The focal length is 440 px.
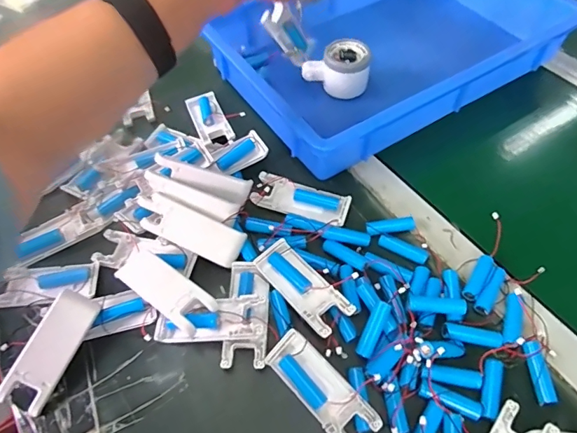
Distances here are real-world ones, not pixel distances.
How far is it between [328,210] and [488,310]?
18.4 centimetres

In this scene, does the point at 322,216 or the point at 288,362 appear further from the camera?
the point at 322,216

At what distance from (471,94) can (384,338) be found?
12.82 inches

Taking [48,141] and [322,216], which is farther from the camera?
[322,216]

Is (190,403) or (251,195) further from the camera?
(251,195)

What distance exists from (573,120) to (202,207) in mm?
501

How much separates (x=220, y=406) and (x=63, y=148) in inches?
9.77

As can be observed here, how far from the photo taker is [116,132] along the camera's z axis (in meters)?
0.547

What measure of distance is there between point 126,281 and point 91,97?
0.183 meters

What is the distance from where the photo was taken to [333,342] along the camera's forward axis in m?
0.384

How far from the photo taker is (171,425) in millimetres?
373

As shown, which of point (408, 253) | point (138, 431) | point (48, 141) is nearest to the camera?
point (48, 141)

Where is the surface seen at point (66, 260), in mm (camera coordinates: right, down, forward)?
(-232, 46, 456)

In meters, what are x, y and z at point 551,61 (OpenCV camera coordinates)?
(0.359, -0.212, 0.612)

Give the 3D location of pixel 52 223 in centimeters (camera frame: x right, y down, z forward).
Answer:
(-25.4, 0.7, 46.9)

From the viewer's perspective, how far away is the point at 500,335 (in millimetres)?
393

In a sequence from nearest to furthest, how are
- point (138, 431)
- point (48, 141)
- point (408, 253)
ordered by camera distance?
point (48, 141), point (138, 431), point (408, 253)

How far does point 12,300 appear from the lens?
0.426 m

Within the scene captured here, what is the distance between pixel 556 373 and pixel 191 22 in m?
0.436

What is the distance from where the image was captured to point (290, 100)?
0.578m

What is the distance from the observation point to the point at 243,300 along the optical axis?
406 mm

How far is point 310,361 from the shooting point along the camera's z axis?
38.7 centimetres

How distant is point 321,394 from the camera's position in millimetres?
372
